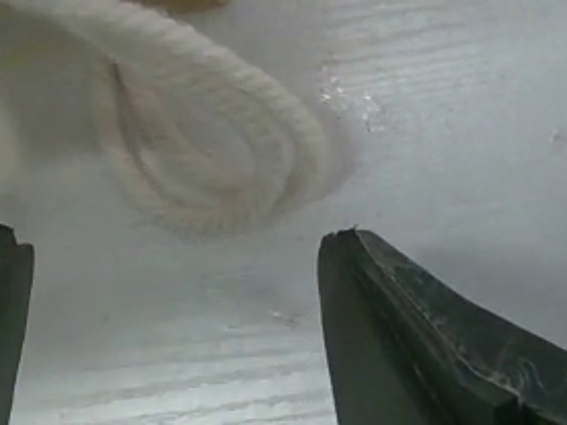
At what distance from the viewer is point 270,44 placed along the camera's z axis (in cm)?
21.4

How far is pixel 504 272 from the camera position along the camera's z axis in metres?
0.207

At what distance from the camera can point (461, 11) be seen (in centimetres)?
20.4

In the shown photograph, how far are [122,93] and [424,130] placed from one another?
0.075 meters

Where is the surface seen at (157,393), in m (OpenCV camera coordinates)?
(-0.032, 0.045, 0.227)

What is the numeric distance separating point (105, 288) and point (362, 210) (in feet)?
0.225

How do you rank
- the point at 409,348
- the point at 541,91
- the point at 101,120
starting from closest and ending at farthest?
the point at 409,348 → the point at 541,91 → the point at 101,120

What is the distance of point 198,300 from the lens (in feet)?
0.731

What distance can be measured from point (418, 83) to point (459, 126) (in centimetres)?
1.3

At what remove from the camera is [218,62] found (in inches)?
7.21

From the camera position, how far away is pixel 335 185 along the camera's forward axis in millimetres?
213

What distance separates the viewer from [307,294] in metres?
0.217

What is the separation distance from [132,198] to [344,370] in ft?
0.335

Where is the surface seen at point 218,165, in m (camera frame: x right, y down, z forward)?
(-0.016, -0.012, 0.218)

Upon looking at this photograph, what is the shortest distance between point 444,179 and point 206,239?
0.059 m

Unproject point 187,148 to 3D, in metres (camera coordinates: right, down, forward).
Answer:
(-0.024, -0.016, 0.220)

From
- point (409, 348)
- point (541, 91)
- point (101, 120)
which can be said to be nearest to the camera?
point (409, 348)

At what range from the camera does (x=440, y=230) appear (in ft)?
0.686

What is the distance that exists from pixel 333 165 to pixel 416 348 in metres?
0.119

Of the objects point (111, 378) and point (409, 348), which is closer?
point (409, 348)

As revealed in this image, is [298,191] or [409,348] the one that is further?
[298,191]

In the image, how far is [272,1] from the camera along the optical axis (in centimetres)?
21.2

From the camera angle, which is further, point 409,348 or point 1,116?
point 1,116
